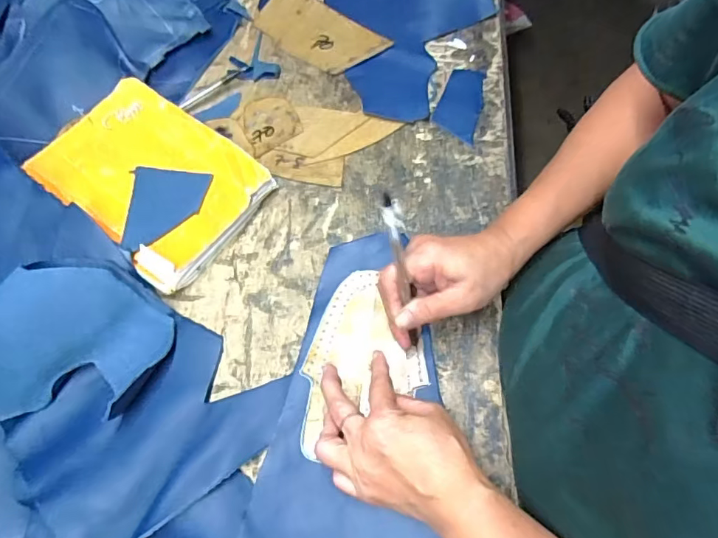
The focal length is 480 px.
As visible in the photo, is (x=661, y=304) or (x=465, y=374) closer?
(x=661, y=304)

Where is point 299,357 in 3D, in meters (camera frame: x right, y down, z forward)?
(-0.049, 0.074, 0.409)

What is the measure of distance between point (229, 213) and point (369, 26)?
283 millimetres

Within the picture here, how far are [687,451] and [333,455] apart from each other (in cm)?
22.0

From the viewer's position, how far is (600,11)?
1.681m

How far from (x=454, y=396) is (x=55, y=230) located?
35.6 cm

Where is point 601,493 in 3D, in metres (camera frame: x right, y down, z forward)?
(0.133, 0.124, 0.255)

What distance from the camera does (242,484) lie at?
370mm

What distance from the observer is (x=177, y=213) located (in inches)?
17.97

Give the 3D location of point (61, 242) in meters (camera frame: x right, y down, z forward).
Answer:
(-0.244, -0.022, 0.423)

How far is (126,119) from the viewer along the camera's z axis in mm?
496

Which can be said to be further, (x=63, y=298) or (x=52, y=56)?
(x=52, y=56)

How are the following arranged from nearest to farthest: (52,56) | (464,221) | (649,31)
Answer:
(649,31), (464,221), (52,56)

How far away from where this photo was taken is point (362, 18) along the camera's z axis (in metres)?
0.559

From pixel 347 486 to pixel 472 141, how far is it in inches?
13.39

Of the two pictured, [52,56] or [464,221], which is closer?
[464,221]

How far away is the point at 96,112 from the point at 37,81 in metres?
0.075

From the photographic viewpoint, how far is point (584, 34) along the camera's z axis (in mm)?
1649

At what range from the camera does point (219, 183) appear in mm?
461

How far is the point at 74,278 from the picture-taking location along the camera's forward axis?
0.393 meters

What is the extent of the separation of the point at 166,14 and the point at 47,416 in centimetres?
41.9

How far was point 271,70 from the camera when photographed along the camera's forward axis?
537mm

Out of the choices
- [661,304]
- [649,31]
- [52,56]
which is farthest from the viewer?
[52,56]
